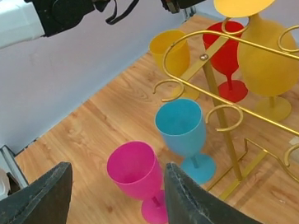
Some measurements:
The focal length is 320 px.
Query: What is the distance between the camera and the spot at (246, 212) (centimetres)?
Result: 56.8 cm
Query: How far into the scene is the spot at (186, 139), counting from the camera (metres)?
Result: 0.529 m
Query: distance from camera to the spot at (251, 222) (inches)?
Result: 3.2 in
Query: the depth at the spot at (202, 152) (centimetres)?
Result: 68.5 cm
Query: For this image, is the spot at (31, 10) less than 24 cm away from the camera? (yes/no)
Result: no
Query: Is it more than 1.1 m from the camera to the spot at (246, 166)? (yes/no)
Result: no
